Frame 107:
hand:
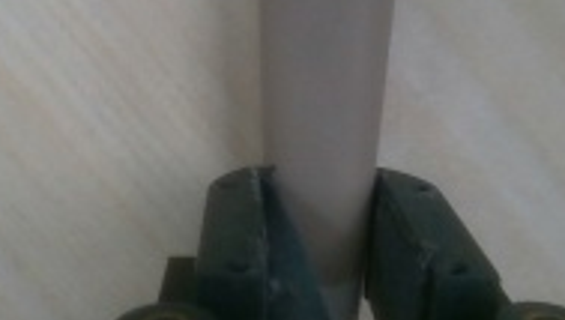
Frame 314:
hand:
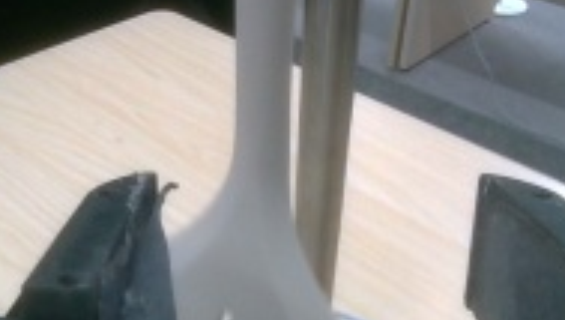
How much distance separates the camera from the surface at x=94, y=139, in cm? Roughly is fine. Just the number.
54
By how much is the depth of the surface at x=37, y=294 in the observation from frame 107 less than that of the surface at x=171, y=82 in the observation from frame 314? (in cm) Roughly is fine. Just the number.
50
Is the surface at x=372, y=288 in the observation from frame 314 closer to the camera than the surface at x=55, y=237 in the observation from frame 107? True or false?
False
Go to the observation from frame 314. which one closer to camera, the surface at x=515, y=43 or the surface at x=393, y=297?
surface at x=393, y=297
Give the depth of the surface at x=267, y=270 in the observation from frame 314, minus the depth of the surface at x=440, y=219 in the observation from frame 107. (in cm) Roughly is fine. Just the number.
7
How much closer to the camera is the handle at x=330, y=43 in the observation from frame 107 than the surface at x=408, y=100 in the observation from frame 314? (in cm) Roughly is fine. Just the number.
203
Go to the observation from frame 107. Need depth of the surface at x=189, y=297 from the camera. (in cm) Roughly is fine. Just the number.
8
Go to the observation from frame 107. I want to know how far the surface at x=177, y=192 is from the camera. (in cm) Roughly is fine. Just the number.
13
